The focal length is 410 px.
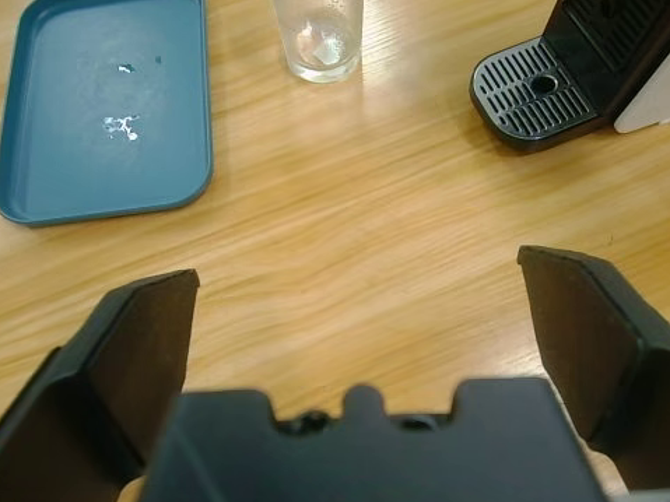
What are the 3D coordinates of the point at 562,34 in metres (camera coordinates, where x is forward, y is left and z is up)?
(0.321, -0.170, 0.160)

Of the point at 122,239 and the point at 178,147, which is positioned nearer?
the point at 122,239

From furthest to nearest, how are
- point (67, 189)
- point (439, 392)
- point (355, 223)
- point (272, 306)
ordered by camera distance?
point (67, 189), point (355, 223), point (272, 306), point (439, 392)

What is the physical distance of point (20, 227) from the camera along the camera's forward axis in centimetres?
33.6

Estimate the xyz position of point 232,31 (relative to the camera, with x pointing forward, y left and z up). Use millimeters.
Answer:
(400, 90, 193)

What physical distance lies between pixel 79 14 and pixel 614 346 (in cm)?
50.3

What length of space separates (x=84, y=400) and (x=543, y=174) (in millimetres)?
338

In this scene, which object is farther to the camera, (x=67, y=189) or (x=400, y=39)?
(x=400, y=39)

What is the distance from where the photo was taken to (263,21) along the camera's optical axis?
402mm

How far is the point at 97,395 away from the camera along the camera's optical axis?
7.5cm

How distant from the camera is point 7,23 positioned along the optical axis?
421 mm

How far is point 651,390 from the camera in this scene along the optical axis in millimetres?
70

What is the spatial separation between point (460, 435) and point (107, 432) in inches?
2.70

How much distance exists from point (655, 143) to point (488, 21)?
0.175 meters

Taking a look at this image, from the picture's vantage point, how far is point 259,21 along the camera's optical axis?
15.84 inches

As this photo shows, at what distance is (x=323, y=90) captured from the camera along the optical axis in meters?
0.370

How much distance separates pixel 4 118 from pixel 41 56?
0.242 ft

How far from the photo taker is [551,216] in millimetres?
312

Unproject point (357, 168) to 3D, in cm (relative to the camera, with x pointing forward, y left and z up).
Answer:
(33.9, -1.8, 6.5)

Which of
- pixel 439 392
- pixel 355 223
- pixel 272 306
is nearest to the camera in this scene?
pixel 439 392

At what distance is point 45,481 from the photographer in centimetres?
6.6

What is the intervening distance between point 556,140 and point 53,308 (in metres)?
0.394

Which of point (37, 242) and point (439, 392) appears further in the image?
point (37, 242)
